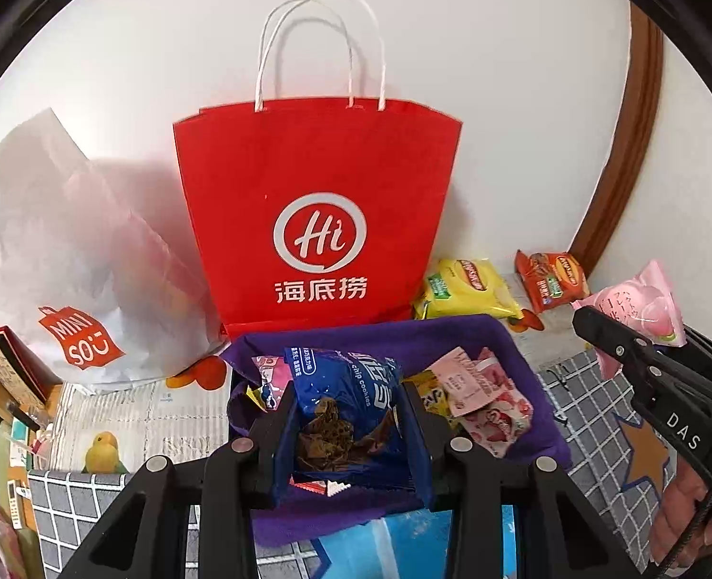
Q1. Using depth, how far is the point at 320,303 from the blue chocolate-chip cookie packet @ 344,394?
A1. Roughly 21.5 cm in a straight line.

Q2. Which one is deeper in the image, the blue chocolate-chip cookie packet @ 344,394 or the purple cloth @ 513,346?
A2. It would be the purple cloth.

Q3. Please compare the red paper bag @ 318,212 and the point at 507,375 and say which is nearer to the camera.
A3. That's the red paper bag @ 318,212.

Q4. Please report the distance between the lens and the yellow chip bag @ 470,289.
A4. Depth: 39.9 cm.

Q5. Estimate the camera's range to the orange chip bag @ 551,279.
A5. The orange chip bag @ 551,279 sits about 44.8 cm away.

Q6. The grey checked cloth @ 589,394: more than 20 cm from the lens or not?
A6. yes

